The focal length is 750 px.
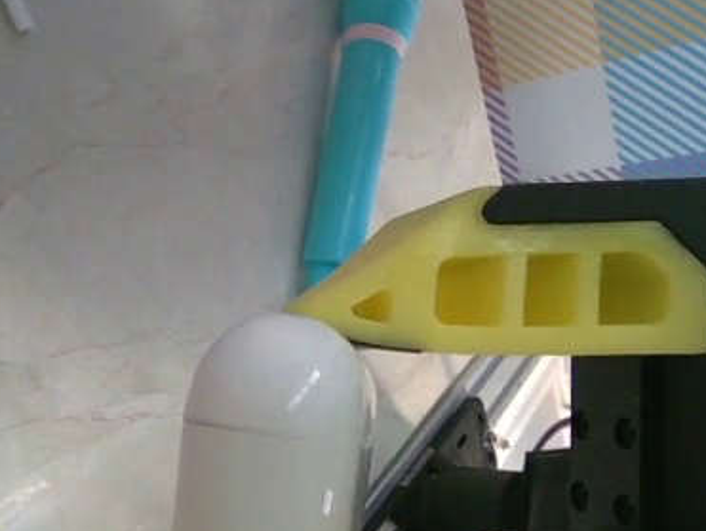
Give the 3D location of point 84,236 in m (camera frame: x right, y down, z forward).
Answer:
(-0.108, -0.012, 0.296)

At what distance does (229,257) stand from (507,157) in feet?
1.39

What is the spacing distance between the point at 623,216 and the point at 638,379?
53mm

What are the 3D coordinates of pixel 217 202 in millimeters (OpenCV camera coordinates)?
(-66, -30, 362)

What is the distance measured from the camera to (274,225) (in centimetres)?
39.6

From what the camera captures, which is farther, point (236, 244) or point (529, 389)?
point (529, 389)

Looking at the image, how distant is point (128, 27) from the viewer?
1.065ft

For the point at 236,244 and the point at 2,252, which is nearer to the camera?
the point at 2,252

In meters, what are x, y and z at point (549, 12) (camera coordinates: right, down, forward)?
(0.163, -0.211, 0.659)

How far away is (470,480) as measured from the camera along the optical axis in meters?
0.47

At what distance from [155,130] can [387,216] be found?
196 millimetres

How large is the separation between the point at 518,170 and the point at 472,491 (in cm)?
35.2

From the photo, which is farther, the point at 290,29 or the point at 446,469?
the point at 446,469

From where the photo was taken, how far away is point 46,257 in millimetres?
280

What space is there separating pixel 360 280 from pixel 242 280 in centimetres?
26.5

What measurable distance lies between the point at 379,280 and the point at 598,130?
610 millimetres

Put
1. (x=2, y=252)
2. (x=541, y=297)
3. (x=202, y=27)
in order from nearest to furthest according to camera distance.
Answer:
(x=541, y=297)
(x=2, y=252)
(x=202, y=27)

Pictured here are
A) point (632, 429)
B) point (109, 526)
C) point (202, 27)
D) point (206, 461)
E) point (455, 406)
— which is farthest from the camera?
point (455, 406)

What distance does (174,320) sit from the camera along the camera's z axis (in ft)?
1.09

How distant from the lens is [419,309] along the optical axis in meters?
0.11

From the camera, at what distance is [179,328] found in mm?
334

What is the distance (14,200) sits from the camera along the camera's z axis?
0.890ft

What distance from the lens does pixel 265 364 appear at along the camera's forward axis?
0.10 metres
